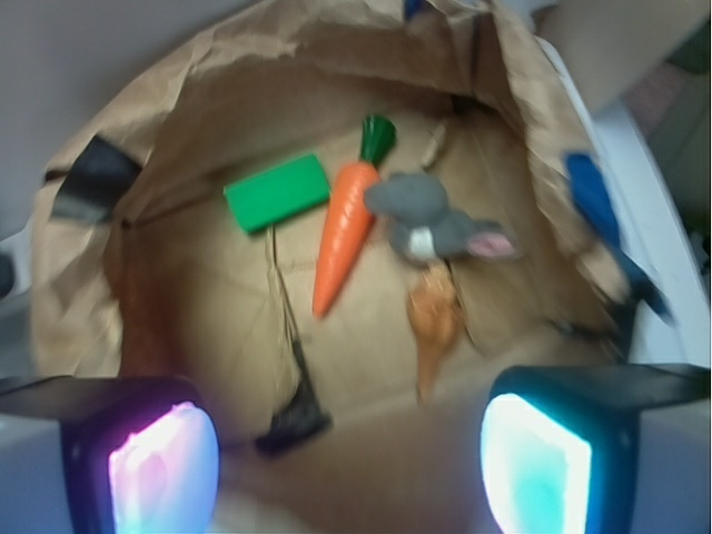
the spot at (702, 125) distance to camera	0.316 m
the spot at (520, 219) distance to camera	0.229 m
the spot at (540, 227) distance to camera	0.223 m
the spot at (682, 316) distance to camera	0.230 m
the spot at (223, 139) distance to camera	0.227 m
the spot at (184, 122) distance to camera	0.184 m
